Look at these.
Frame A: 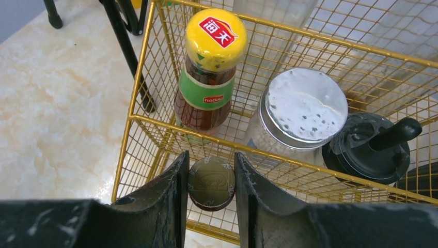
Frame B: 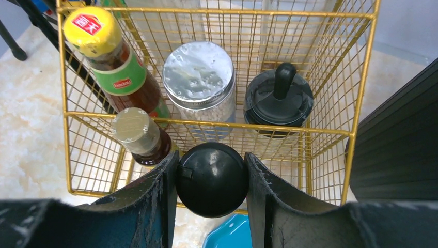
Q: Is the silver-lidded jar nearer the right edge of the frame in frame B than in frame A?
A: no
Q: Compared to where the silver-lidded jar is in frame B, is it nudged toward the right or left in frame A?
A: right
